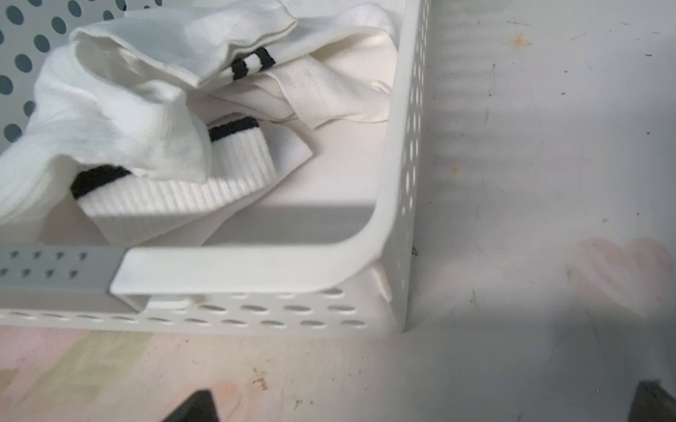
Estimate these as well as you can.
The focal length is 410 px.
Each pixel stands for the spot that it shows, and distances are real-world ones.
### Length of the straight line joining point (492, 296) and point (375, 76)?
131 mm

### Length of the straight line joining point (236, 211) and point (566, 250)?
158 mm

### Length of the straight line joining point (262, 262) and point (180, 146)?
81 mm

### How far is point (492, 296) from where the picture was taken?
168 mm

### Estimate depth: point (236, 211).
222 mm

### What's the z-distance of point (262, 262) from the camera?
103 mm

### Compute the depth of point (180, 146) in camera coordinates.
165 mm

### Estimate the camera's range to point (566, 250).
168 mm

